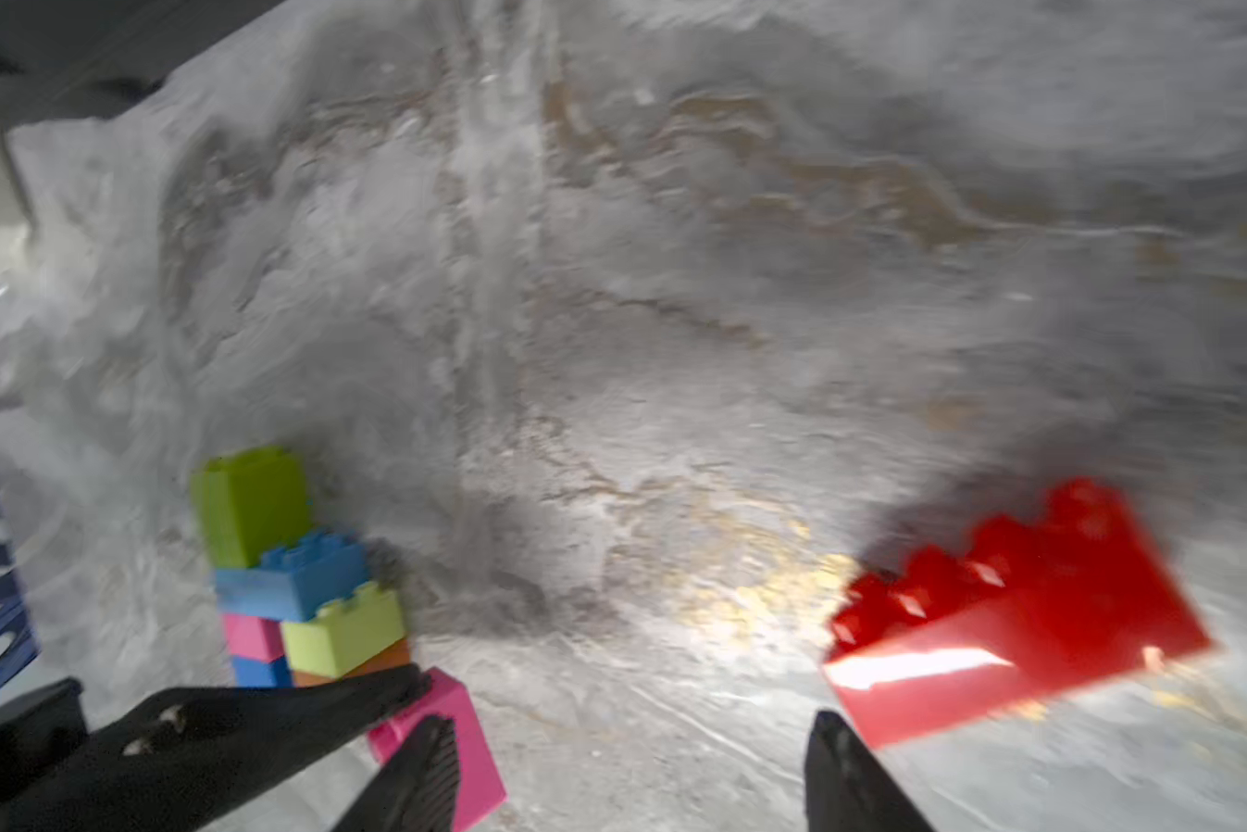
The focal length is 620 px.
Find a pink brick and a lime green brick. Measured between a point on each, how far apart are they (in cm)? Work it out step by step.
Pink brick: pixel (256, 642), depth ~ 26.0 cm
Lime green brick: pixel (250, 498), depth ~ 25.6 cm
Offset in the image plane ~ 5.7 cm
Depth offset = 26.0 - 25.6 = 0.4 cm
Total distance = sqrt(offset in the image plane**2 + depth offset**2) = sqrt(5.7**2 + 0.4**2) = 5.7 cm
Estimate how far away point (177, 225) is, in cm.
29.8
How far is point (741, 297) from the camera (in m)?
0.161
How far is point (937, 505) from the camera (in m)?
0.144
